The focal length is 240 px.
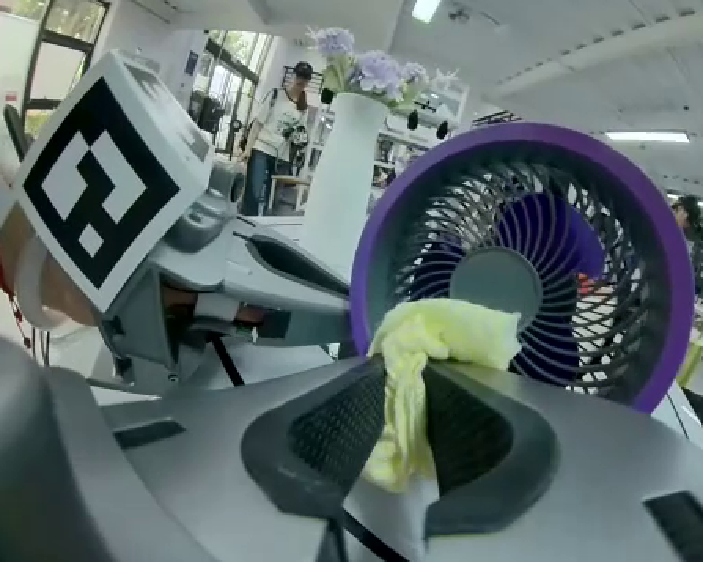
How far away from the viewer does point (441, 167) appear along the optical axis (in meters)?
0.10

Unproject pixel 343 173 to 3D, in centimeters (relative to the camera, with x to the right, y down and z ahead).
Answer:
(-1.4, -14.0, 29.5)

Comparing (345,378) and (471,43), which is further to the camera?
(471,43)

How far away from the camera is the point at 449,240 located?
124 mm

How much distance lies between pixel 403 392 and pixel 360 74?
321 millimetres

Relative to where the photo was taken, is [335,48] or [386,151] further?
[386,151]

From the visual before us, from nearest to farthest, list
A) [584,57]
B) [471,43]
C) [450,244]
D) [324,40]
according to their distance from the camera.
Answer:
[450,244]
[324,40]
[584,57]
[471,43]

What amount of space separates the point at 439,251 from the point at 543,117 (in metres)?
4.68

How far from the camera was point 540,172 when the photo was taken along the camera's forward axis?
7.5 cm

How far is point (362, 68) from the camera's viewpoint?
220 mm

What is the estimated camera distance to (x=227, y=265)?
0.335ft

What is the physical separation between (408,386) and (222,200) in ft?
0.40

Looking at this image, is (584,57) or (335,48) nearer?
(335,48)

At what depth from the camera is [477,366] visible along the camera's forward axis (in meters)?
0.09

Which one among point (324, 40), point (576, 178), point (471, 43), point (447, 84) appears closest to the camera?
point (576, 178)

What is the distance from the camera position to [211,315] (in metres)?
0.10

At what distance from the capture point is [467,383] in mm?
76

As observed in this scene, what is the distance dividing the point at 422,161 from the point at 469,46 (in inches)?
139.35

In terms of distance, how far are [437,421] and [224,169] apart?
0.509ft

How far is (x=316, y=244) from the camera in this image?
0.34 m

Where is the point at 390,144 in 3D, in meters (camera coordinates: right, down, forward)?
(0.482, -1.865, 2.873)

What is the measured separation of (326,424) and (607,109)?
4.19 metres

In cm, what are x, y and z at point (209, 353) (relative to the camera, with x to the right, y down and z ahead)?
(-12.2, 6.4, 19.9)
